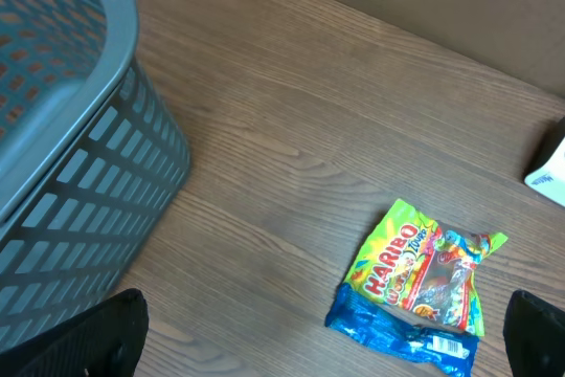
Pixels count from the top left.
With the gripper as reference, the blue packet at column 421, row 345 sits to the right.
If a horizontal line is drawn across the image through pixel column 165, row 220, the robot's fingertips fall below it.
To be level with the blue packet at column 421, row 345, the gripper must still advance 20.8 centimetres.
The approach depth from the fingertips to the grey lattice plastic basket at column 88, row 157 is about 15.5 centimetres.
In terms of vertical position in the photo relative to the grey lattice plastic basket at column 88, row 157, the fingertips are further down.
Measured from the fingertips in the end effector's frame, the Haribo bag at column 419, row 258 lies 12.6 centimetres right, 20.0 centimetres down and 28.4 centimetres forward.
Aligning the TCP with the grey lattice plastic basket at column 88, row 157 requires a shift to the left.
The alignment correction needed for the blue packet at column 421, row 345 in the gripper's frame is 11.9 centimetres right and 26.9 centimetres down.
